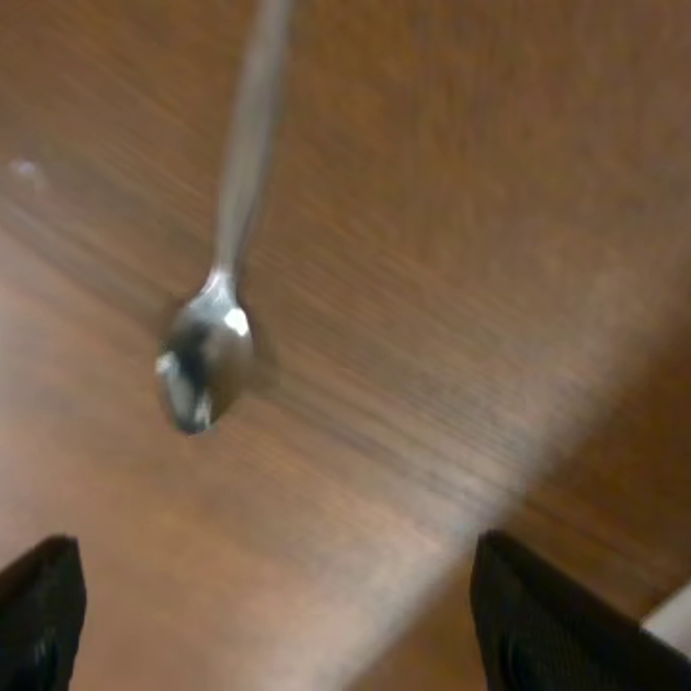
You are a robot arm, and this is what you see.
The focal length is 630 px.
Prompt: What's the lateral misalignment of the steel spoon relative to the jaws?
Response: Left by 0.023m

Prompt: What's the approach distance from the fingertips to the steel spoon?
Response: 0.101m

